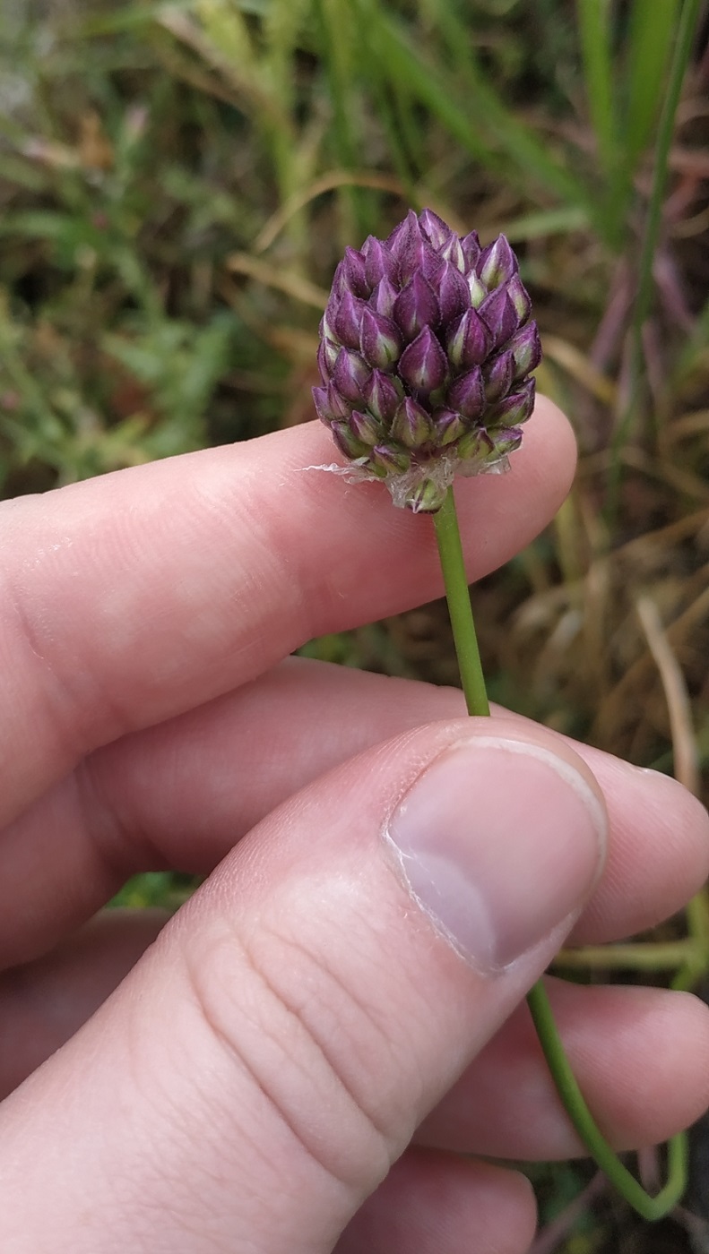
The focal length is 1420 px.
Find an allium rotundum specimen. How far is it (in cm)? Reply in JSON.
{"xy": [426, 357], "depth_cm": 10.1}
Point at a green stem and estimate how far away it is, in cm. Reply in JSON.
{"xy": [539, 990], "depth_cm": 11.7}
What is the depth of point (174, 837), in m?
0.148
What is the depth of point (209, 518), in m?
0.130
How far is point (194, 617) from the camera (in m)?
0.132
